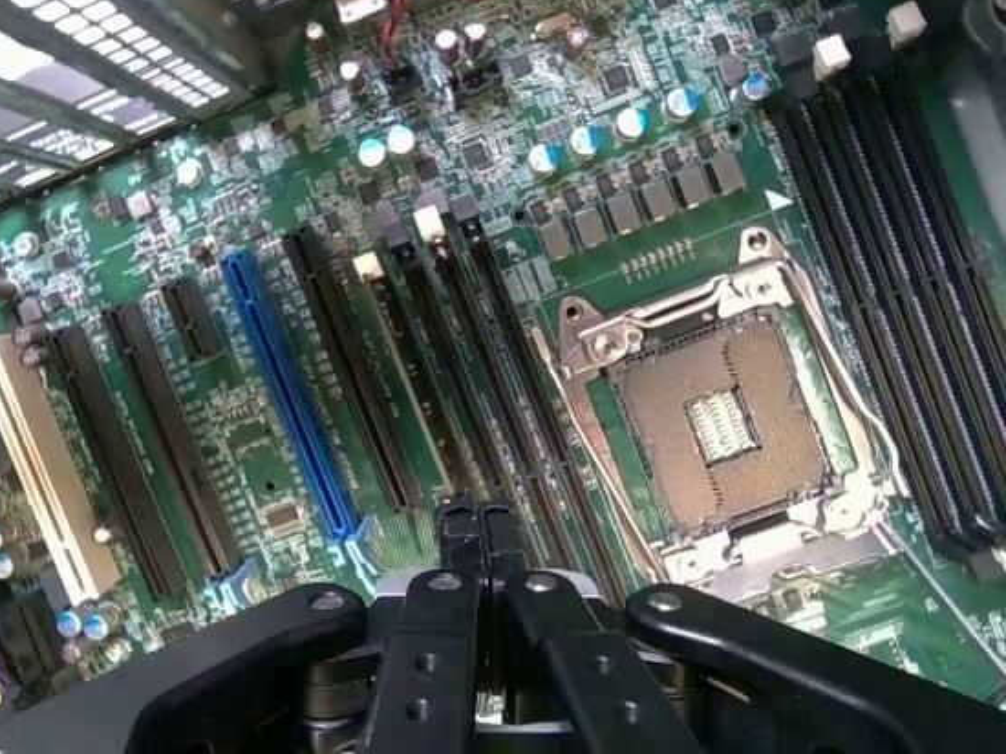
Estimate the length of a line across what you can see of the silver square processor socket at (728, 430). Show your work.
Real size ≈ 8.5 cm
Opposite edges: (676, 290), (780, 567)
Size in the image = √((780 - 676)² + (567 - 290)²) = 296 px
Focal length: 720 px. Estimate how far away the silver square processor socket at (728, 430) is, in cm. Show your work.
Depth = focal length × real size / size in the image = 720 × 8.5 / 296 = 20.7 cm
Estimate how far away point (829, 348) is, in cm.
20.4
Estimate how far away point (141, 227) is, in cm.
22.5
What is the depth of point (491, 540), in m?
0.137
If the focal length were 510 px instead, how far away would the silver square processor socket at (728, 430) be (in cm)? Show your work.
Depth = focal length × real size / size in the image = 510 × 8.5 / 296 = 14.6 cm
